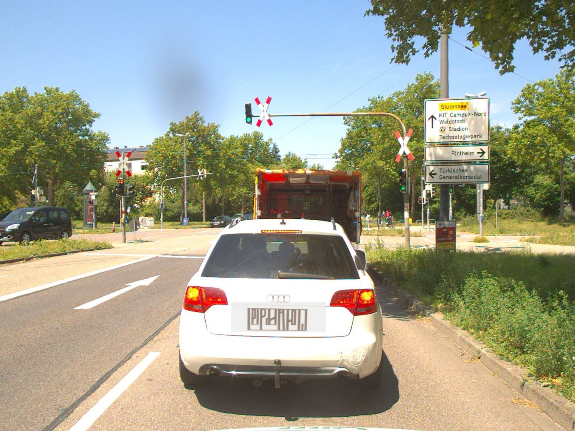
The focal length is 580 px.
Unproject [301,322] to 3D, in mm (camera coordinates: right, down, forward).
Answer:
(107, 767, 4356)

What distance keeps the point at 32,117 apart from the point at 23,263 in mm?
54300

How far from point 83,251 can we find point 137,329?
16.0 meters

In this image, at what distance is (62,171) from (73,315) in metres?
62.5

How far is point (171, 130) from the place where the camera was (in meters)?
79.7

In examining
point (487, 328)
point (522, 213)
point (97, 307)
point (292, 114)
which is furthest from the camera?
point (522, 213)

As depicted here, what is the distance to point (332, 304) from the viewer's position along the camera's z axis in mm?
4282

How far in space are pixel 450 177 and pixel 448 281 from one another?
32.5 ft

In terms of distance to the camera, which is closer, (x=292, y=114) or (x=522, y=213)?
(x=292, y=114)

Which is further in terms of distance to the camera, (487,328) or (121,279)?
(121,279)

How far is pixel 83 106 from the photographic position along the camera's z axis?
70.8 metres

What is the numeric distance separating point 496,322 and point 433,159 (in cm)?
1258

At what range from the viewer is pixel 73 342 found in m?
6.82

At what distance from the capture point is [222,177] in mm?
79710

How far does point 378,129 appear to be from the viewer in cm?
6209

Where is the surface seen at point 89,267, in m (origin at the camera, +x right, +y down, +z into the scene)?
(-5.55, 1.38, 16.33)

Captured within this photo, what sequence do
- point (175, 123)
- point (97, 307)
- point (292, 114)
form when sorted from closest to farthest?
point (97, 307) < point (292, 114) < point (175, 123)

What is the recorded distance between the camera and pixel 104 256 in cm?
2009

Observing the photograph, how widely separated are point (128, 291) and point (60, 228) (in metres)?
20.0

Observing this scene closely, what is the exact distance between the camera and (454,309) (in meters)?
8.24

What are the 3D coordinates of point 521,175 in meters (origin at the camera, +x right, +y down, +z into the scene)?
(25.47, -4.18, 62.90)

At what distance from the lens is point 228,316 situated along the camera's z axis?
4.35 meters

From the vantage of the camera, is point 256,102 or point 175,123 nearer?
point 256,102
